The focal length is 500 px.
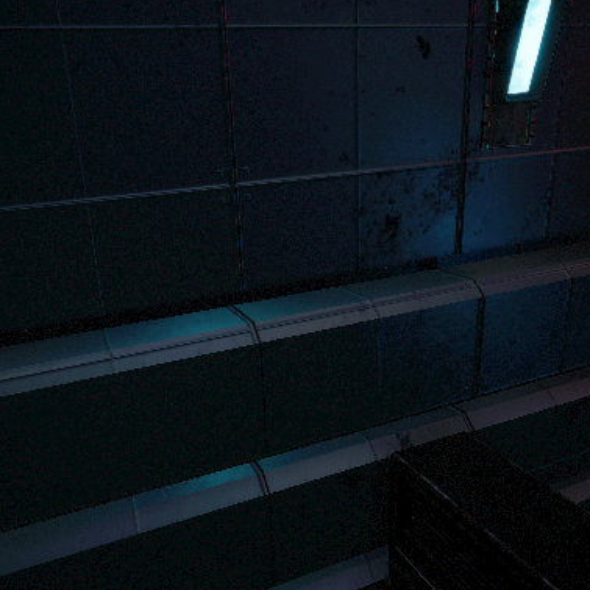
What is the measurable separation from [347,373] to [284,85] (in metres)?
1.62

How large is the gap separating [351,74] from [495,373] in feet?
6.96

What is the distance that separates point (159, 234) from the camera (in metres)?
2.47

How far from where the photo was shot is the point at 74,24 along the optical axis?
2.06 metres

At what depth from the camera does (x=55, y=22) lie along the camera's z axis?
203 centimetres

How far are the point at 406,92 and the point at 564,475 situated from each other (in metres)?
3.12

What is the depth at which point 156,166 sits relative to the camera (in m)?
2.37

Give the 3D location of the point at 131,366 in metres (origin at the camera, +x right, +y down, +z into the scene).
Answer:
(-0.81, 0.35, 2.36)

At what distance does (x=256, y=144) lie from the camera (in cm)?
259

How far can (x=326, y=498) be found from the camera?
3133 mm

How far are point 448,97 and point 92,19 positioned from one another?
6.61 feet

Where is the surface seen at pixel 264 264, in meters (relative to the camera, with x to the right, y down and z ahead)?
(-0.19, -0.17, 2.78)

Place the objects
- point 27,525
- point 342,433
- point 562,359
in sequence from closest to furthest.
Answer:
point 27,525
point 342,433
point 562,359

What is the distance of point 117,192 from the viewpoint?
232 centimetres

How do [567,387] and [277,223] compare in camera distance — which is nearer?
[277,223]

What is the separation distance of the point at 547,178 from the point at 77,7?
9.98 feet

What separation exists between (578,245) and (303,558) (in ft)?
9.96

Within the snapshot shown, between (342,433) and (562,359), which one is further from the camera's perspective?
(562,359)

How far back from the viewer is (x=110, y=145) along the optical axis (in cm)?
225

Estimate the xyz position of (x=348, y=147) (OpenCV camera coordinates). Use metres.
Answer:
(0.28, -0.82, 2.84)

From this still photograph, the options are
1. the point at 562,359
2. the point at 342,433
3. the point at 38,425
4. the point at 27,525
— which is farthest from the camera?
the point at 562,359

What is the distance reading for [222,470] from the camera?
2.98 m
